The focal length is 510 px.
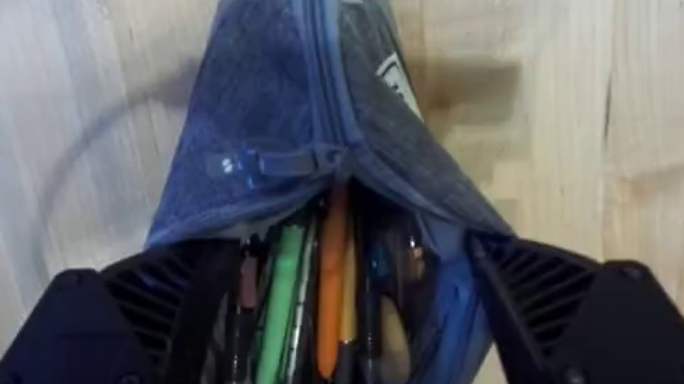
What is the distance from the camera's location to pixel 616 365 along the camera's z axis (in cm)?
10.8

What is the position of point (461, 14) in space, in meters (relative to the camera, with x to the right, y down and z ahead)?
(0.055, -0.081, 0.235)

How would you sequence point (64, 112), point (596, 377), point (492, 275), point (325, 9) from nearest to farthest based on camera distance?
point (596, 377) < point (492, 275) < point (325, 9) < point (64, 112)

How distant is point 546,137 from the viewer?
25.3 centimetres

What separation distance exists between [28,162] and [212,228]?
0.413 feet

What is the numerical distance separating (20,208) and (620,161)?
296 mm

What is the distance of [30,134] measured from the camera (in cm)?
23.4

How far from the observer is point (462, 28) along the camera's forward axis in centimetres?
23.6

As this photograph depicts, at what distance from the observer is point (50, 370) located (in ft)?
0.364

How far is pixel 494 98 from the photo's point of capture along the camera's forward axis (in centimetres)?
24.6

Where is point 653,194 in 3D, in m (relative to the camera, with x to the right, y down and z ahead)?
(0.164, 0.002, 0.267)

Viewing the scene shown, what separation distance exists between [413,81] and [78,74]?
0.151 m

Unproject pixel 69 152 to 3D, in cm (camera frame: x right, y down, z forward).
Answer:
(-12.6, -1.8, 23.7)

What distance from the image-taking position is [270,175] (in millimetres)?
169

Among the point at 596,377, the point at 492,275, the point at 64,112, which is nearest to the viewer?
the point at 596,377

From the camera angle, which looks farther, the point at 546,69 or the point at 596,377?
the point at 546,69

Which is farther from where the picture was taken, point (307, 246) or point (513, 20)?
point (513, 20)

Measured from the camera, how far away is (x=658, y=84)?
251 mm

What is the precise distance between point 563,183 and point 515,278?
5.29 inches

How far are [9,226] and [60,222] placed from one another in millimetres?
24

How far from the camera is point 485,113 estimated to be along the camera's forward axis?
24.8cm

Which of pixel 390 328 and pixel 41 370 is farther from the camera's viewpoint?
pixel 390 328

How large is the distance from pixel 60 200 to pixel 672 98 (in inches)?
11.89
